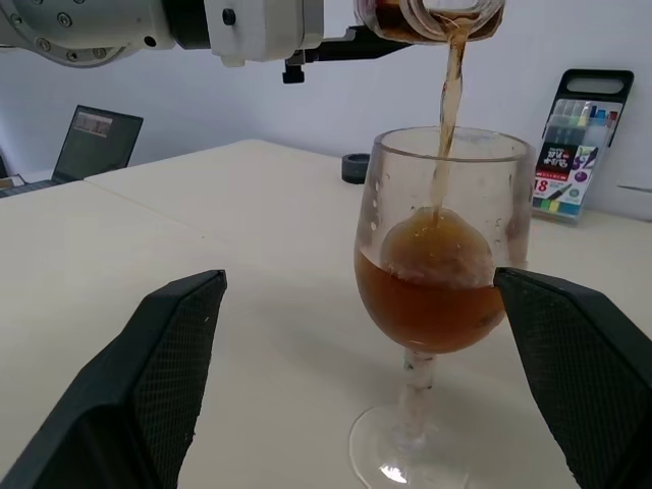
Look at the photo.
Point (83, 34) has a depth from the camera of 202 millimeters.
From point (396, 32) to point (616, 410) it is 154 millimeters.
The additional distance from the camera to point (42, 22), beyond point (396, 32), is 34 millimeters.
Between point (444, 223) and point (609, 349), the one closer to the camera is point (609, 349).
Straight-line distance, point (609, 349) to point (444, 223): 93 millimeters.
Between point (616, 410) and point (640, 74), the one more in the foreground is point (616, 410).
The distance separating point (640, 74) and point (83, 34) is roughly 622 millimeters.
